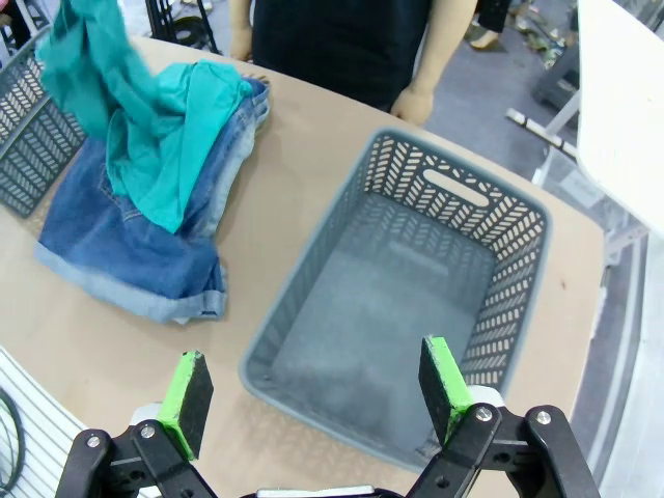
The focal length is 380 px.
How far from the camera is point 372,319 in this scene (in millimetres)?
439

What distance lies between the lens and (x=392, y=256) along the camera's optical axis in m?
0.467

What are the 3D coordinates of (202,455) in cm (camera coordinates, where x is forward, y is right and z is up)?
(37.3, -14.8, -22.4)

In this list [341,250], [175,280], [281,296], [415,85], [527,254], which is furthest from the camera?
[415,85]

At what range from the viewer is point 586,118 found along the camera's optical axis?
2.069ft

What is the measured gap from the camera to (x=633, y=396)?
1.203m

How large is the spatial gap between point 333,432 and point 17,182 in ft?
1.744

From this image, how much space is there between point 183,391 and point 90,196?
0.379m

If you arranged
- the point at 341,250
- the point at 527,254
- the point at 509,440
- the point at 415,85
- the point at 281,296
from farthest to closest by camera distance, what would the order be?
the point at 415,85 > the point at 341,250 > the point at 527,254 > the point at 281,296 > the point at 509,440

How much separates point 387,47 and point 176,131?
0.406 m

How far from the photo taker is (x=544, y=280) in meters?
0.478

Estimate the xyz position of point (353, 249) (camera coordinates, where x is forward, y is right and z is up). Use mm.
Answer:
(467, 26, 12)

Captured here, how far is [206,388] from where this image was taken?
0.426ft

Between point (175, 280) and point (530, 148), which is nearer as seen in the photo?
point (175, 280)

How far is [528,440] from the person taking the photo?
8.4cm

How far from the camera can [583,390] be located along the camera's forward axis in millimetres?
1302

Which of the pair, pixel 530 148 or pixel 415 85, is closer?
pixel 415 85

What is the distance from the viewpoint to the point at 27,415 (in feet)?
1.168

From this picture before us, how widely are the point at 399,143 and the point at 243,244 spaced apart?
22.5 cm

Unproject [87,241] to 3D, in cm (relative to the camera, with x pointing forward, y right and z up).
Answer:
(37.4, -28.4, 2.1)

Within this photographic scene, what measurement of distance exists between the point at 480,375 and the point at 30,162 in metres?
0.648

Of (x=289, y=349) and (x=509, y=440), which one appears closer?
(x=509, y=440)

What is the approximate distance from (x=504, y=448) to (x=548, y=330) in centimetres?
44.7
